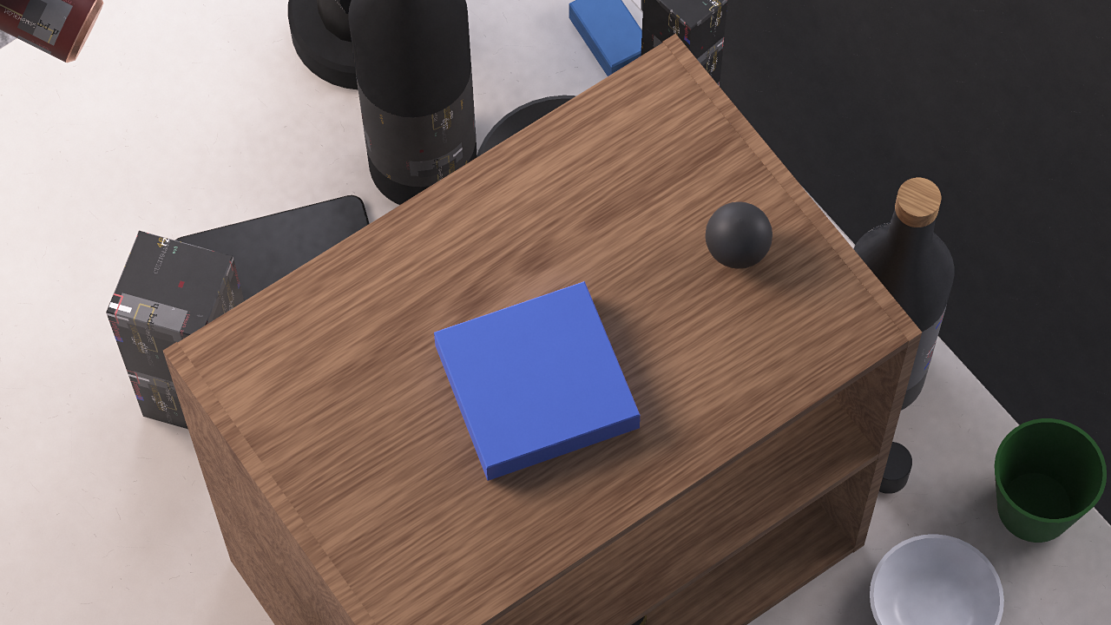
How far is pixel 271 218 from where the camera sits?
7.519 feet

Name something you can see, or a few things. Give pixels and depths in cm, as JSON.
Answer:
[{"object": "cup", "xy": [1047, 478], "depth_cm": 220.1}, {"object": "ball", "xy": [739, 235], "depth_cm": 180.6}]

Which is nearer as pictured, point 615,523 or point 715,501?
point 615,523

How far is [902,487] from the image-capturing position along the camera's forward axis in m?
2.198

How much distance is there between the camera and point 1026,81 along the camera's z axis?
248.0cm

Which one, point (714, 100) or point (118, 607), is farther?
point (118, 607)

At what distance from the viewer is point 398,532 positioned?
1.768 m

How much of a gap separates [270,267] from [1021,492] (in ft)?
2.010

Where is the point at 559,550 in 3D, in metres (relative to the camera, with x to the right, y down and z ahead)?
(0.002, 0.146, 1.762)

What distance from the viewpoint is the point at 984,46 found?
250.8 cm

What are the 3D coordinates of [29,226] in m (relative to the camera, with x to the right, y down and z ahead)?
(-0.422, -0.069, 2.299)

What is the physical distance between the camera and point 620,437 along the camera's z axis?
1.793 metres

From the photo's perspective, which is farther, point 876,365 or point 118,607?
point 118,607

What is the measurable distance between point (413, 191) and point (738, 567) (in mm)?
397

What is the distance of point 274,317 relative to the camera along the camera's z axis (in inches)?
71.99

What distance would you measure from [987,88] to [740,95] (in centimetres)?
54.9

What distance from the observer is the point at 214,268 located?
206.5 cm

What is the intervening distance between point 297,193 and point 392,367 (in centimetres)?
52.4
